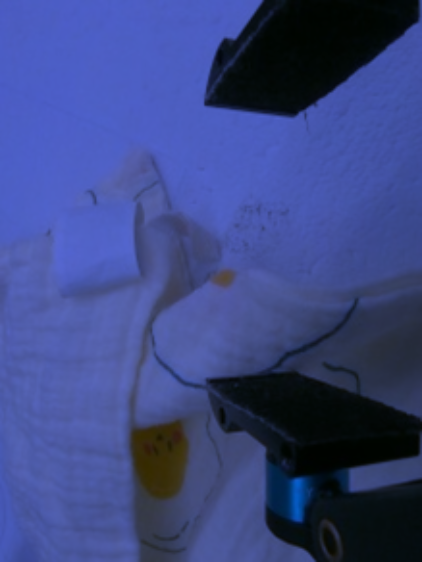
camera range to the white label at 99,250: 5.1 in.
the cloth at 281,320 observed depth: 3.8 in.
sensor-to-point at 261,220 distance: 6.2 in.
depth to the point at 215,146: 6.8 in.
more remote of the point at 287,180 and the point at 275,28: The point at 287,180.
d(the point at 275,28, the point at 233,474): 4.7 in.
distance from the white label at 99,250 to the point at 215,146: 2.7 in.
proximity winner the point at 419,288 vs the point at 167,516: The point at 419,288.
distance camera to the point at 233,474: 5.2 in.
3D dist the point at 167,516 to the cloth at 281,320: 3.8 in.
